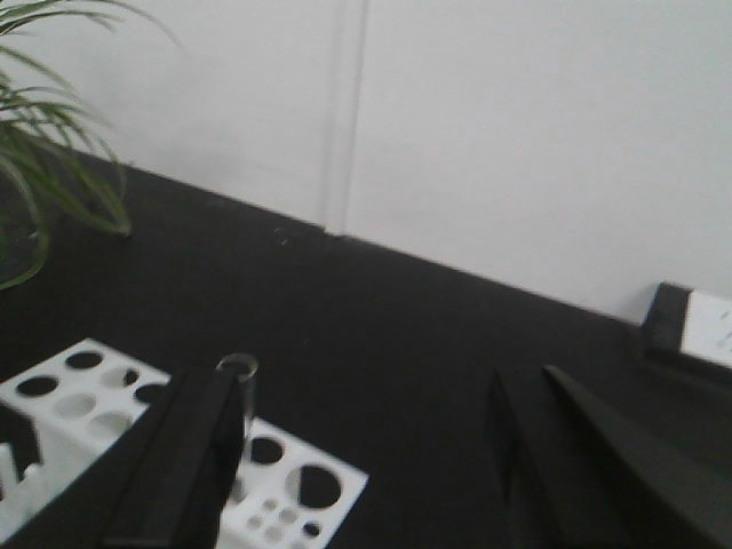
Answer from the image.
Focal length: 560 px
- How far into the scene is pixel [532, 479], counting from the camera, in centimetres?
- 8.5 centimetres.
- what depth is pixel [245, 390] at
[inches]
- 10.3 inches.
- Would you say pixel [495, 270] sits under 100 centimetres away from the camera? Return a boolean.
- True
